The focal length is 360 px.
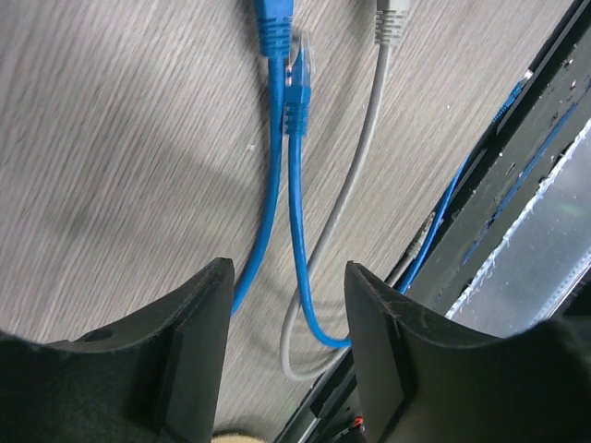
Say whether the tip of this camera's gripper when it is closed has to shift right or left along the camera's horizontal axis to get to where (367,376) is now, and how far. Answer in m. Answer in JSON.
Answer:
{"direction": "right", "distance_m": 0.024}

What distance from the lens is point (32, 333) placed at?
0.517ft

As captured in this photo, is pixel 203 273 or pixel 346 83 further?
pixel 346 83

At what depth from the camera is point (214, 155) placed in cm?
16.5

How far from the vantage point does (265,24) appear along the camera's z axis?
0.135 m

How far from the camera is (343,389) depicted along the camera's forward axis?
354mm

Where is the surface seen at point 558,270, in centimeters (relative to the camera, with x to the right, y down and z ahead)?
(41.2, 7.5, 56.4)

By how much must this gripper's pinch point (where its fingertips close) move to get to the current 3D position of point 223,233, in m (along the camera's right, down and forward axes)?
(-0.034, -0.013, 0.039)

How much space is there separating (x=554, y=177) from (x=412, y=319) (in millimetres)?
393

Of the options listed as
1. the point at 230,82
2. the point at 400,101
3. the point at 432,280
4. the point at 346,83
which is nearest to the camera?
the point at 230,82

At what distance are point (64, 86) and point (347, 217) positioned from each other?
16.6 cm

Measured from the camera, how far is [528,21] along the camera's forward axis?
24.1 cm

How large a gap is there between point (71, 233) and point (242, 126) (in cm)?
8.4

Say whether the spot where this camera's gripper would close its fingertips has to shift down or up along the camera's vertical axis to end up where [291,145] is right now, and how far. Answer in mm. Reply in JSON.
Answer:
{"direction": "up", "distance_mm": 54}

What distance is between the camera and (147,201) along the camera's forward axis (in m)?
0.158

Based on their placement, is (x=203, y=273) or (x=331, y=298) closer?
(x=203, y=273)

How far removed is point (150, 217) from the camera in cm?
16.2

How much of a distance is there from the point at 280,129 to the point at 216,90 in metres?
0.032

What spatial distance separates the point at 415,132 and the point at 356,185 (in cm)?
5.2

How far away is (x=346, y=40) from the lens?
17.3 centimetres

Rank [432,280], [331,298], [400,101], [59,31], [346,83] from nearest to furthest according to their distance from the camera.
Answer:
[59,31], [346,83], [400,101], [331,298], [432,280]

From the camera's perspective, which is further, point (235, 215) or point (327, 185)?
point (327, 185)

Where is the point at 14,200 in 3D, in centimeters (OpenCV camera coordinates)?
(-10.2, -0.8, 13.0)

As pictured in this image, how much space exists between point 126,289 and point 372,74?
0.165 meters

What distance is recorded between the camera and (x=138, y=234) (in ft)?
0.534

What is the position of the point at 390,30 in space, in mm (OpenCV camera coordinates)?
(42, -87, 162)

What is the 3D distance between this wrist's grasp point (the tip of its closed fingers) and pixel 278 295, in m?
0.092
